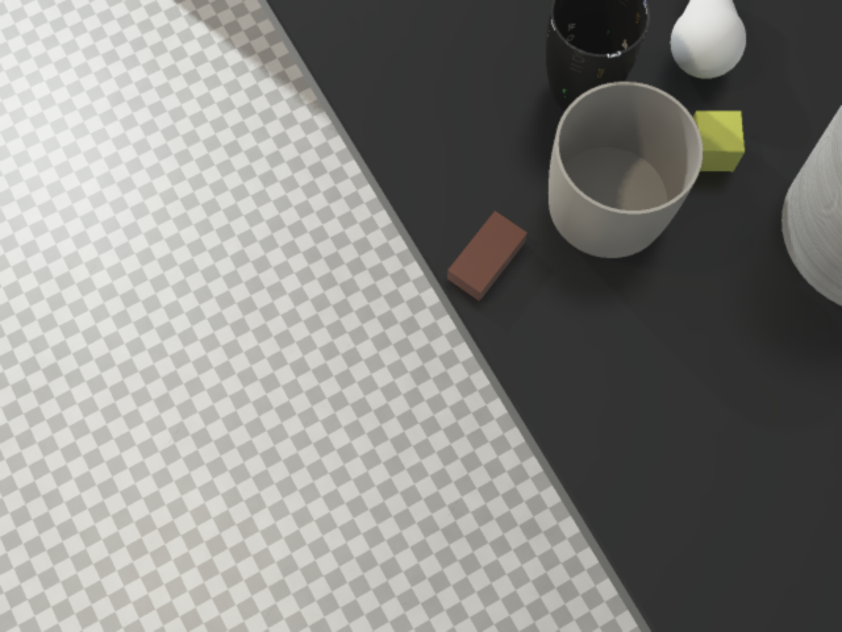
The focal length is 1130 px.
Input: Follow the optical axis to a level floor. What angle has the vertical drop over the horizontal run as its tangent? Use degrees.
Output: 71°
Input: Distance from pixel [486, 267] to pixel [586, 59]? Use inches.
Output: 5 inches
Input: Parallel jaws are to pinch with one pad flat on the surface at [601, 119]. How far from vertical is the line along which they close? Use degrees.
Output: 87°
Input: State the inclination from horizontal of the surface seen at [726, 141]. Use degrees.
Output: 0°
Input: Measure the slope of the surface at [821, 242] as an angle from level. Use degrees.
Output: 88°
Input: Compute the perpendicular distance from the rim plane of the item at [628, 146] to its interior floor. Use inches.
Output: 3 inches
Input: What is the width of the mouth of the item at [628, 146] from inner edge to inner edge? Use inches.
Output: 3 inches
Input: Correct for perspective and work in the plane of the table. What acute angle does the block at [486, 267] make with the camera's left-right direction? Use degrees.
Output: 53°
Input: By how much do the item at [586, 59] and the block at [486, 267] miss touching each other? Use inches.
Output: 3 inches
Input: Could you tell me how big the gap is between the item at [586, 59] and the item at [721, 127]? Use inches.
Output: 2 inches
